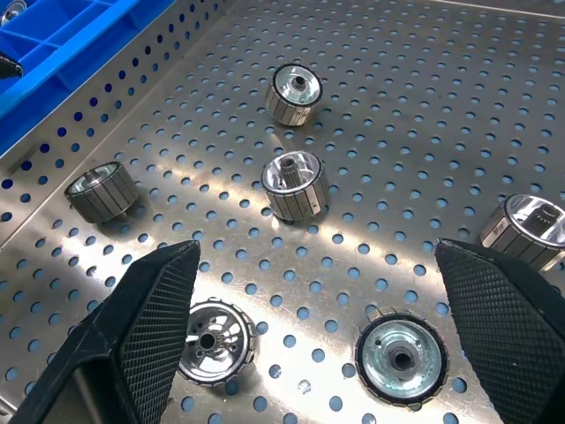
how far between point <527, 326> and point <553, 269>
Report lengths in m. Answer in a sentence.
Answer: Measured point to point, point <527, 326> and point <553, 269> are 0.164 meters apart.
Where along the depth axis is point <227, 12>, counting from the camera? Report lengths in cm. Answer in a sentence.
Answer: The estimated depth of point <227, 12> from the camera is 35.9 centimeters.
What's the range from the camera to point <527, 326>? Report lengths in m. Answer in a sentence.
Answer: Point <527, 326> appears at a camera distance of 0.066 meters.
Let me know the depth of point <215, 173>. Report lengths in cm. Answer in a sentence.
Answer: Point <215, 173> lies at roughly 25.1 centimeters from the camera.
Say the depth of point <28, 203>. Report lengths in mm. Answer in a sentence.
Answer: Point <28, 203> sits 239 millimeters from the camera.
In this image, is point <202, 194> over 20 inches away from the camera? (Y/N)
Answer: N
